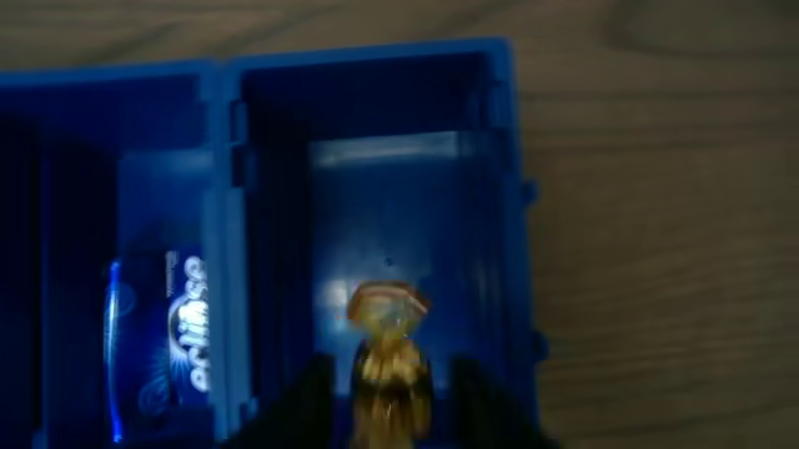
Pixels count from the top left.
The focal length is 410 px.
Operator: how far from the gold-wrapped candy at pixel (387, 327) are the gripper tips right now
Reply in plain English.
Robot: Right now, the gold-wrapped candy at pixel (387, 327) is 1.7 cm from the gripper tips.
